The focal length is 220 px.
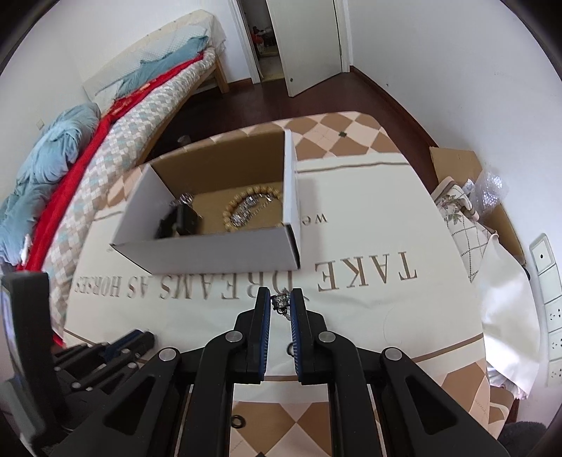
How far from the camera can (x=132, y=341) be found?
0.152m

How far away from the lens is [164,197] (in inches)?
10.08

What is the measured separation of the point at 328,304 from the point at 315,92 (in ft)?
5.424

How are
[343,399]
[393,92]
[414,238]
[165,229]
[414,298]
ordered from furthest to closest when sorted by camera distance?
[393,92]
[165,229]
[414,238]
[414,298]
[343,399]

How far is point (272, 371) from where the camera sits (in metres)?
0.154

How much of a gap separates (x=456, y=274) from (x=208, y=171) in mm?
299

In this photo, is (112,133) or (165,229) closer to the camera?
(165,229)

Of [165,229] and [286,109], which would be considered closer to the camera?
[165,229]

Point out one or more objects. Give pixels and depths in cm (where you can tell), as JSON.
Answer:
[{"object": "beaded bracelet", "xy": [242, 207]}, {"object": "white cardboard box", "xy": [211, 253], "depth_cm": 17.1}]

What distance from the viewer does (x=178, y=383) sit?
0.181ft

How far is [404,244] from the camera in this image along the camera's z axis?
0.188m

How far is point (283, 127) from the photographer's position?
0.324m

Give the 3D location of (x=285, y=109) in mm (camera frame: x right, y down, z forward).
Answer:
(36, -850, 1247)

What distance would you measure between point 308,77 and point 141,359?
1826 millimetres

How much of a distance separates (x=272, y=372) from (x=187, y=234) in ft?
0.530

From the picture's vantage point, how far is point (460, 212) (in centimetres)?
43.3

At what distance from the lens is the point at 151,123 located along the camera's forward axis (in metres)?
0.609

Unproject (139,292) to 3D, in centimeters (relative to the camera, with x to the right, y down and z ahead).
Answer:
(-16.8, 6.4, 21.6)
